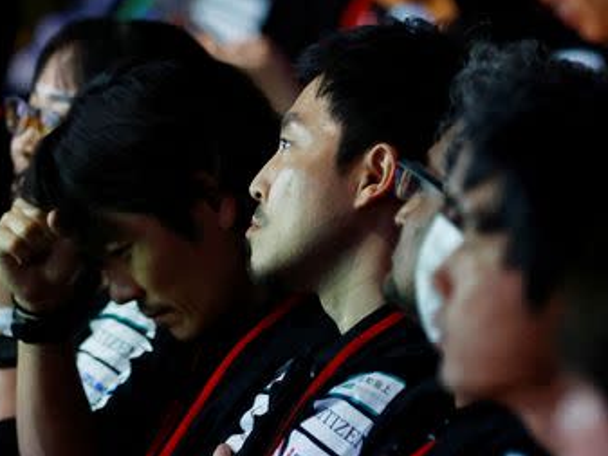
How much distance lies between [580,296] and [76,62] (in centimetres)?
314

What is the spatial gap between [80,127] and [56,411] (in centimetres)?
41

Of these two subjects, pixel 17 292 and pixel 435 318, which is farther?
pixel 17 292

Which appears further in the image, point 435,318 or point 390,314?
point 390,314

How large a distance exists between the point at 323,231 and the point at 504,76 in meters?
0.82

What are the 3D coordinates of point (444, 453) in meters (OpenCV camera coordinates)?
(0.15, 0.23, 4.19)

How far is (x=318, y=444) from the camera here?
450 cm

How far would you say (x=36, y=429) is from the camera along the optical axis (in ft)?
17.6

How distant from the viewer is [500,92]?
3.89 metres

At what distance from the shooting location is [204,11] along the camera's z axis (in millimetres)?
10535

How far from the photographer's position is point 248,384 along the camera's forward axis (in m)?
5.09

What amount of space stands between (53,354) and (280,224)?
0.54 m

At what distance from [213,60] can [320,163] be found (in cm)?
64

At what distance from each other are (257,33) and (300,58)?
499cm

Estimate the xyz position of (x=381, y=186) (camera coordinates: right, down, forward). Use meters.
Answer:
(0.09, -0.05, 4.88)

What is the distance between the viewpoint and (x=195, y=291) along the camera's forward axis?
5244 millimetres

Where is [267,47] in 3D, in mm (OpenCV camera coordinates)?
(-71, -354, 7988)

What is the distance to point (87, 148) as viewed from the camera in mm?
5147

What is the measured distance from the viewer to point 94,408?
5.66 m

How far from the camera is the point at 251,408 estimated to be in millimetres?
4986
